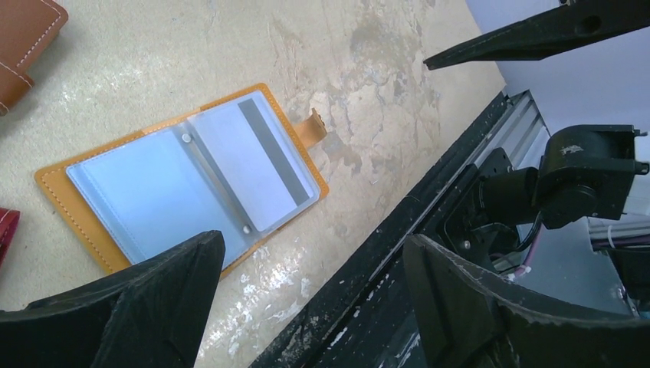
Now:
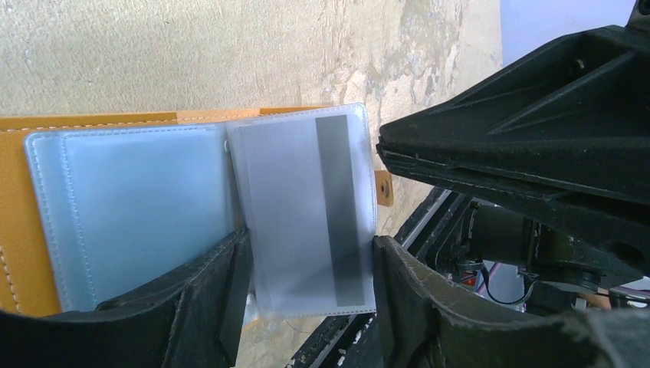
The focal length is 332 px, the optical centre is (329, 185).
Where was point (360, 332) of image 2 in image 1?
[373, 291]
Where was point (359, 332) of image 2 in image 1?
[371, 292]
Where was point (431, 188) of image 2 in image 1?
[428, 169]
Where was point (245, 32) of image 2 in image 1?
[221, 86]
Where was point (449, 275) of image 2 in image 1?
[466, 243]
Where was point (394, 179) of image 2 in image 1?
[377, 165]
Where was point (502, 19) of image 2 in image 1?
[476, 17]
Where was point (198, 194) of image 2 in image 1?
[203, 182]
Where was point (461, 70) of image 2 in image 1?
hidden
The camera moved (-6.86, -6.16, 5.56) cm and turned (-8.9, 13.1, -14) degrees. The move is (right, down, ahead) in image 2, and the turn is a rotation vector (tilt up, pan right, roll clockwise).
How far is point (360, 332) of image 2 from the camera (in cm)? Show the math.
Same point in image 1: (373, 291)
Lens distortion: small
With the camera's turn undone = (373, 291) rotated by (8.9, -13.1, 14) degrees = (277, 235)
Parallax in y = 235 - 332 = -97 px
Pixels from centre = 235 - 185 = 50 px
Depth = (focal length * move down - pixels from centre * move ahead) / parallax = (332 * (-6.16) - 50 * 5.56) / (-97) = (-2045.12 - 278) / (-97) = -2323.12 / (-97) = 23.9 cm
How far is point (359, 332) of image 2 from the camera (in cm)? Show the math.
Same point in image 1: (371, 292)
Lens distortion: small
With the camera's turn undone = (371, 292) rotated by (8.9, -13.1, 14) degrees = (275, 236)
Parallax in y = 236 - 332 = -96 px
Pixels from centre = 236 - 185 = 51 px
Depth = (focal length * move down - pixels from centre * move ahead) / parallax = (332 * (-6.16) - 51 * 5.56) / (-96) = (-2045.12 - 283.56) / (-96) = -2328.68 / (-96) = 24.3 cm
